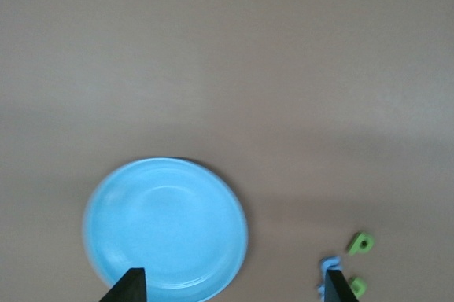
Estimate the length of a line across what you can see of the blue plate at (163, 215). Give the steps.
Actual size ≈ 20.0 cm
Edges: (94, 192), (238, 270)
Apparent size = sqrt((238 - 94)^2 + (270 - 192)^2) = 164 px
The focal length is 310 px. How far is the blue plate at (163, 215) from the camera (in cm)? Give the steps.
Distance = focal length * actual size / apparent size = 310 * 20.0 / 164 = 37.8 cm
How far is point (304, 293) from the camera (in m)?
0.42
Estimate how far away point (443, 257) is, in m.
0.42
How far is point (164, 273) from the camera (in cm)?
40.4
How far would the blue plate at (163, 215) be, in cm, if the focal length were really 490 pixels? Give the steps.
Distance = focal length * actual size / apparent size = 490 * 20.0 / 164 = 59.8 cm
